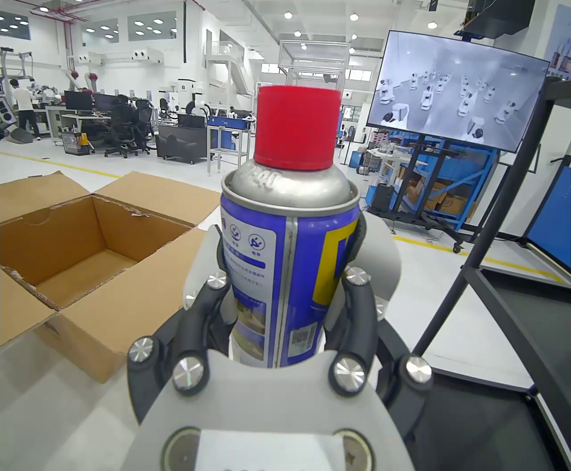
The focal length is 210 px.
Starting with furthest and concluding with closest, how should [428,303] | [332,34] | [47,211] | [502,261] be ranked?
1. [332,34]
2. [502,261]
3. [428,303]
4. [47,211]

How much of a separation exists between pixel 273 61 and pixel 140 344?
7369 millimetres

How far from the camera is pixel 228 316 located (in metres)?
0.091

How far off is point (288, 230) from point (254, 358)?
0.084 m

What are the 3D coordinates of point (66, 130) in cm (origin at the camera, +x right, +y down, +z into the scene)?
(-392.5, -184.5, 369.7)

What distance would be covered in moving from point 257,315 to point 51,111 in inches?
241.23

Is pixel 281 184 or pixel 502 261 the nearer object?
pixel 281 184

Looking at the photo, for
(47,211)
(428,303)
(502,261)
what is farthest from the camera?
(502,261)

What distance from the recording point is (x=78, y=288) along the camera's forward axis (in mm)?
427

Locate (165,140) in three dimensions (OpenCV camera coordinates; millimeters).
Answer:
(-2162, -1717, 4034)

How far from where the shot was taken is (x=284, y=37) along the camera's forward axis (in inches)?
218.97

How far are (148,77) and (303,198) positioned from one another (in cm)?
763.9

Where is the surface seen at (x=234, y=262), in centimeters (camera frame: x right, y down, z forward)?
(-1.9, 1.5, 9.5)

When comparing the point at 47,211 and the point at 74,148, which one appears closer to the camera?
the point at 47,211

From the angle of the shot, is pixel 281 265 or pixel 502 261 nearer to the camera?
pixel 281 265

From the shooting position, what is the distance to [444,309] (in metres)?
0.468

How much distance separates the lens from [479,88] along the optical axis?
163.4cm

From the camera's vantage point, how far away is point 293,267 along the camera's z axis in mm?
85

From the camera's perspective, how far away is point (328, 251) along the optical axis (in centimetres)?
8.6

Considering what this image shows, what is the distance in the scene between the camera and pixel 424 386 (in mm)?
60

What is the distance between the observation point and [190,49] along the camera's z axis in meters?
5.383

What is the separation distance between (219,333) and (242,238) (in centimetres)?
3.8

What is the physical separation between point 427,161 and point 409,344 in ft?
7.537
